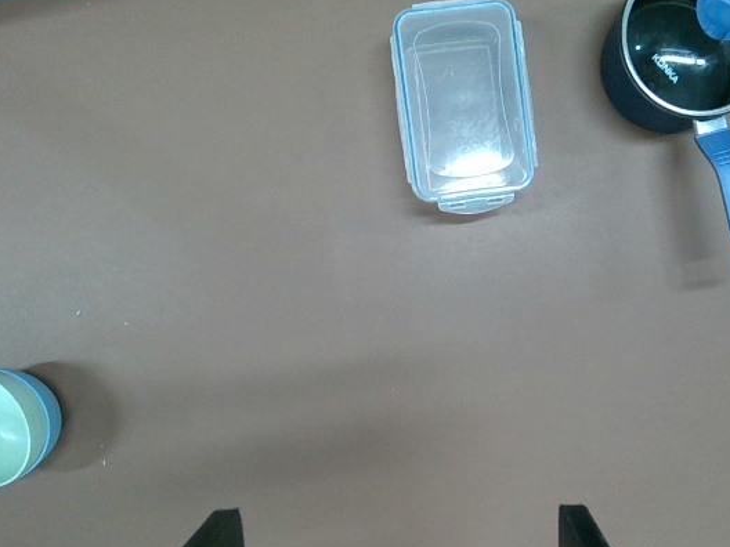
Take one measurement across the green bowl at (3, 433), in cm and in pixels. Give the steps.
True span ≈ 11.1 cm
Opposite edges: (27, 375), (27, 474)
Span in the image = 474 - 375 = 99 px
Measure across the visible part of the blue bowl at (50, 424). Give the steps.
True span ≈ 11.3 cm
Opposite edges: (26, 373), (26, 474)
Span in the image = 474 - 373 = 101 px
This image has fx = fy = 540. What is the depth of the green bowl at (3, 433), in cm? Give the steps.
Distance from the camera = focal length * true span / span in the image = 540 * 11.1 / 99 = 60.5 cm
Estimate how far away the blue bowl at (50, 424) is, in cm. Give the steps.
Distance from the camera = focal length * true span / span in the image = 540 * 11.3 / 101 = 60.4 cm
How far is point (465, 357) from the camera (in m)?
0.651
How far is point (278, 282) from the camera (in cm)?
64.2
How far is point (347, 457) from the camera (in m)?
0.660
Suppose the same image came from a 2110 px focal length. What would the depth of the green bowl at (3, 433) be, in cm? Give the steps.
Distance from the camera = focal length * true span / span in the image = 2110 * 11.1 / 99 = 236.6 cm
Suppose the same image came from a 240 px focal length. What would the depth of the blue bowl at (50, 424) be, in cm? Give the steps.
Distance from the camera = focal length * true span / span in the image = 240 * 11.3 / 101 = 26.9 cm
